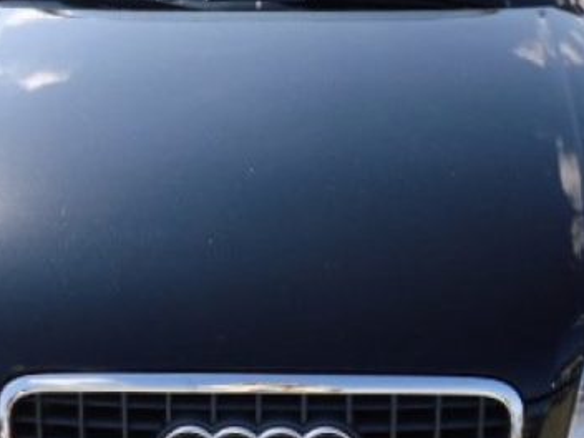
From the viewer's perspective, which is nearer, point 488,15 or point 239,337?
point 239,337

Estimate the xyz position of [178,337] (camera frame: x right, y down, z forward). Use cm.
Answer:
(-19, 20, 166)

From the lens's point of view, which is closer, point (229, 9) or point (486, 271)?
point (486, 271)

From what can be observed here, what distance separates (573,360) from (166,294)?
0.70 meters

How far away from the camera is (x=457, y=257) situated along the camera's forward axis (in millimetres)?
1826

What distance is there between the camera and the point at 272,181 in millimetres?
1988

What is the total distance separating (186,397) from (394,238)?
0.50 metres

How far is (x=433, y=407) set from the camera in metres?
1.64

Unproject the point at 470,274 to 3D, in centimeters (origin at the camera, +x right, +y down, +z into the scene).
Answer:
(32, 10, 179)

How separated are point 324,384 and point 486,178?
635 millimetres

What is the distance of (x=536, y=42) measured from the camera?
8.51 ft

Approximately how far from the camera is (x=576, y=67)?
2.47 m

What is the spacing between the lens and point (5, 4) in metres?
2.79

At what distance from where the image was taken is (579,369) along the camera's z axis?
5.64 ft

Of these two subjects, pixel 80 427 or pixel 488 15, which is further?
pixel 488 15

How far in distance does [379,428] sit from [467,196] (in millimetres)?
552

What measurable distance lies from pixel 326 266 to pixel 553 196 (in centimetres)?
50

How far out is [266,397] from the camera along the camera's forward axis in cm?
162

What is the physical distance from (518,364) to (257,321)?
44 cm

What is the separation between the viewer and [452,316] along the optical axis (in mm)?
1713

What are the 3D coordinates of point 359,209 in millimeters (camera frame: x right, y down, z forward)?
(128, -17, 1926)
